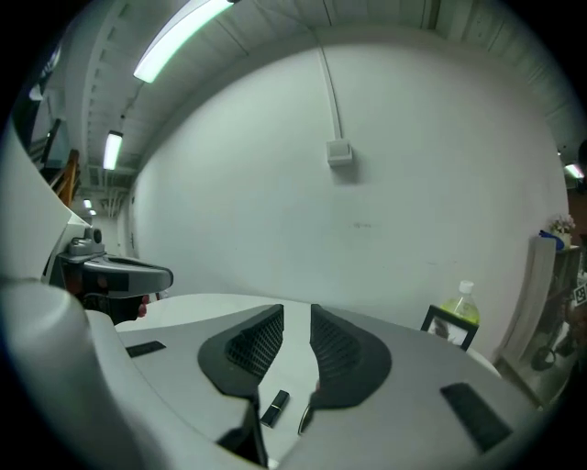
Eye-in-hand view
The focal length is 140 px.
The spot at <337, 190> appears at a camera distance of 19.5 inches.
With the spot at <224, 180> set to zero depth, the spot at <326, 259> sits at -6.7 inches.
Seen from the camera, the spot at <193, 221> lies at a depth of 32.3 inches.
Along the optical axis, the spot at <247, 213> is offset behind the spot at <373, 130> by 8.6 inches.
